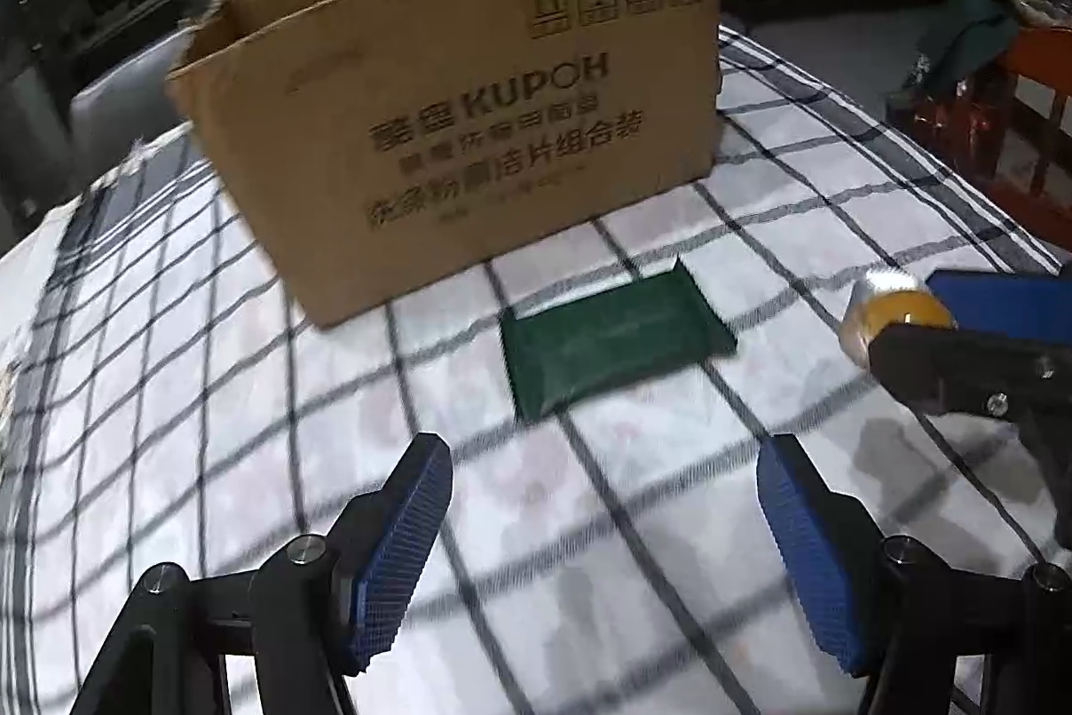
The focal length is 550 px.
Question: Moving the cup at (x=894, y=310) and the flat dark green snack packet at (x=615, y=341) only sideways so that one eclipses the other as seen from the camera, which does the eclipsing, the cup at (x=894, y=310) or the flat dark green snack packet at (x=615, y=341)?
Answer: the cup

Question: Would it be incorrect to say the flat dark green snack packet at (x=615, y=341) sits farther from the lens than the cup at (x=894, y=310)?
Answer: no

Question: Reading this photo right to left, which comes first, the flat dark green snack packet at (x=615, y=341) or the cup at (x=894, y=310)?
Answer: the cup

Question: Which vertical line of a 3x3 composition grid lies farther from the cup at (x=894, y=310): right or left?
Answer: left

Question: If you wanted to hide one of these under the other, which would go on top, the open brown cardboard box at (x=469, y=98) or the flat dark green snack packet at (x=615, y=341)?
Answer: the open brown cardboard box

